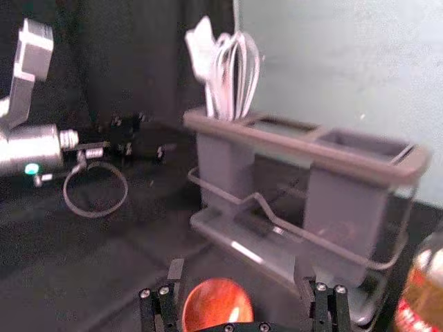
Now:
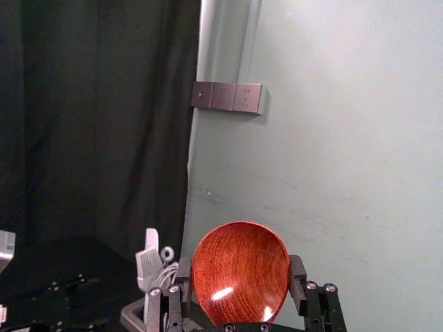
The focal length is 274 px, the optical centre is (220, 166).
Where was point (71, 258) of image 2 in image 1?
[136, 136]
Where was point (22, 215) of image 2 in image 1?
[82, 100]
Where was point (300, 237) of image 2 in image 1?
[379, 79]
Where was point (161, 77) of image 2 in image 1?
out of view
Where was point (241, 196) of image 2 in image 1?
[301, 50]
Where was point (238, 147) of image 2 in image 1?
out of view
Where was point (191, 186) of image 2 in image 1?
hidden
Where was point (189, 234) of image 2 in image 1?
hidden
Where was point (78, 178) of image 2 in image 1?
[124, 58]
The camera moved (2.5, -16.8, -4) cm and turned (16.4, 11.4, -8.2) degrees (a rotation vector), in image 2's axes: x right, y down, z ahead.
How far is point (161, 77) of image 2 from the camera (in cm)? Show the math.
Same point in image 1: out of view, so can't triangulate
Estimated depth ≈ 89.0 cm
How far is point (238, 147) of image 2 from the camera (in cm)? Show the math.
Same point in image 1: out of view, so can't triangulate
Estimated depth ≈ 88.8 cm
